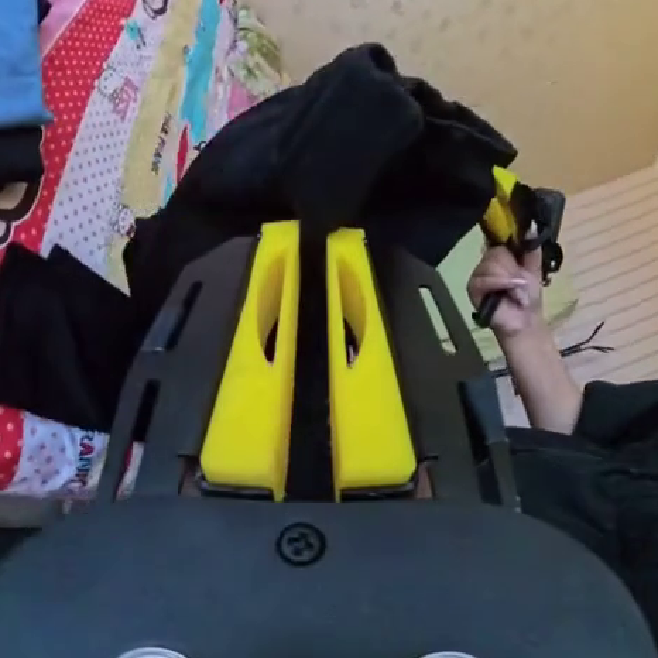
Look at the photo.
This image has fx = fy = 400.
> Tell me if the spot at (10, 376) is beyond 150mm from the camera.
yes
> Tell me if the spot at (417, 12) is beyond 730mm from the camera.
yes
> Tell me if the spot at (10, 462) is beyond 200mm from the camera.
yes
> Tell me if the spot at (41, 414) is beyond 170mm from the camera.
yes
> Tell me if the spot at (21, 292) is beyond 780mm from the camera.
no
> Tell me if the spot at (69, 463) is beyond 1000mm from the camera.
no
